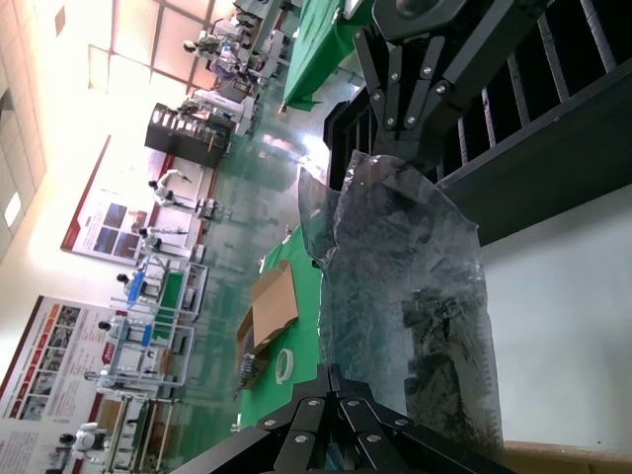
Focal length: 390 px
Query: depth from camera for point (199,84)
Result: 800 cm
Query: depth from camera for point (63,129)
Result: 734 cm
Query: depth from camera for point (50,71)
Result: 633 cm
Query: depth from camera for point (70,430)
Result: 597 cm
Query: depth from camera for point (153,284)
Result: 630 cm
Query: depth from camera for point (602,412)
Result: 37 cm
